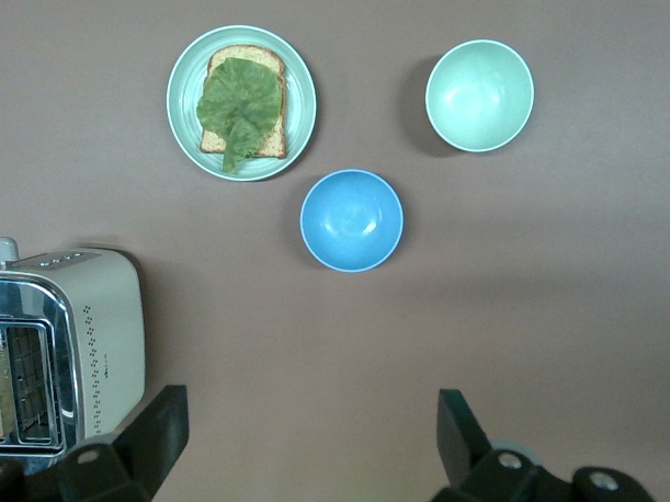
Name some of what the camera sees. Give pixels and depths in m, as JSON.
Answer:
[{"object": "blue bowl", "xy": [352, 221], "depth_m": 0.596}]

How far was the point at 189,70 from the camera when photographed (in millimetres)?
566

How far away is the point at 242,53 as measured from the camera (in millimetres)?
552

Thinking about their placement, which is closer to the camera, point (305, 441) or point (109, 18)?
point (109, 18)

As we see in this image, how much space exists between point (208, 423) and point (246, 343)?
0.488 feet

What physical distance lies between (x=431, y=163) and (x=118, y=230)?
0.461 meters

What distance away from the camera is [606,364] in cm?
63.9

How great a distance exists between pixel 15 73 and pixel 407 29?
53.9cm

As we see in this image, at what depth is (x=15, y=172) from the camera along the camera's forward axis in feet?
1.999

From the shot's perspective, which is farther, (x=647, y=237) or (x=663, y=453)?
(x=663, y=453)

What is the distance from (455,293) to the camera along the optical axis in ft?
2.056

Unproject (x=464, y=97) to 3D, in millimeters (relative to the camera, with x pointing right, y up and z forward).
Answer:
(174, 208, 568)

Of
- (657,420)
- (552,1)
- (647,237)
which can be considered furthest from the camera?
(657,420)

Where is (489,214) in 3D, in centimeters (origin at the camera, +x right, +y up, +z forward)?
(22.2, 5.3, 60.6)

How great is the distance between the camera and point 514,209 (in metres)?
0.604

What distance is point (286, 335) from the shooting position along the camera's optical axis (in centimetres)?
64.4

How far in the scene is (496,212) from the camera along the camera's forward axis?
23.85 inches

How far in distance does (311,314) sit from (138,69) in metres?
0.420
